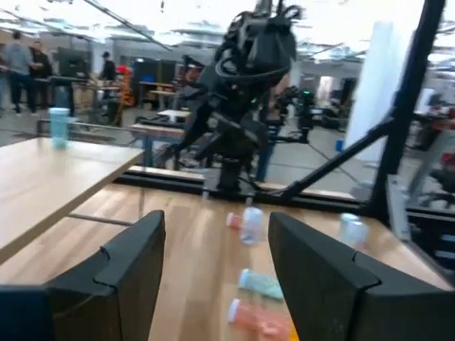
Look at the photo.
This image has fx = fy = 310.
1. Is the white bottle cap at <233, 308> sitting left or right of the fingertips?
right
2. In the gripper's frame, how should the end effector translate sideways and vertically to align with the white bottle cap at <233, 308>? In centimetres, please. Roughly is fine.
right by 3, down by 22
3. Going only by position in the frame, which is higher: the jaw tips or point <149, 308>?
the jaw tips
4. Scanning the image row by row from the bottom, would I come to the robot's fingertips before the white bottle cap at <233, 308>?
no
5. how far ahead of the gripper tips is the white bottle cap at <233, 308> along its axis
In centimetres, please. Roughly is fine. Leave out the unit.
19
